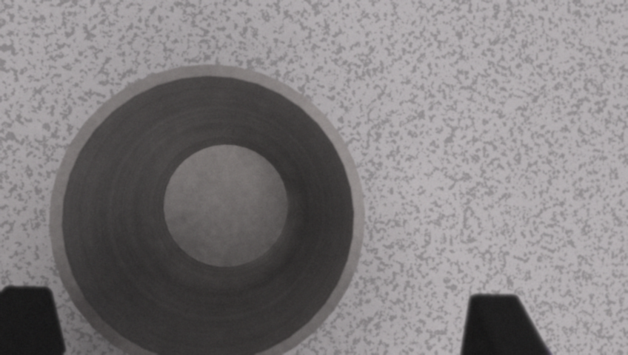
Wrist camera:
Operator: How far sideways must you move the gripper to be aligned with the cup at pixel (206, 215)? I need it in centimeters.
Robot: left 3.6
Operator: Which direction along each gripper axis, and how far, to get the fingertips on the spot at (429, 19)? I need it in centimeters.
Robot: right 5.7, up 3.3 and forward 16.3
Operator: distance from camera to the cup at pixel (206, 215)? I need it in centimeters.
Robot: 20.8
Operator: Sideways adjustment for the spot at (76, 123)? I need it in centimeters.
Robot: left 8.8
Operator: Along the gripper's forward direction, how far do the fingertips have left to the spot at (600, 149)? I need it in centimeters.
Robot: 15.0
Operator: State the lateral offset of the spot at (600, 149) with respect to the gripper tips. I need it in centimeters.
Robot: right 13.8
